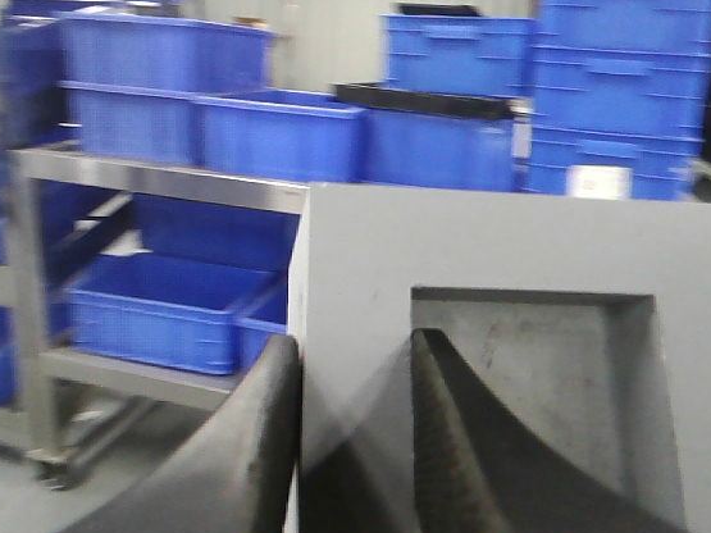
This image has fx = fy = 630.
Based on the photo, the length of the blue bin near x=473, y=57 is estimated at 0.9 ft.
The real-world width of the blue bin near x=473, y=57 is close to 0.5 ft.
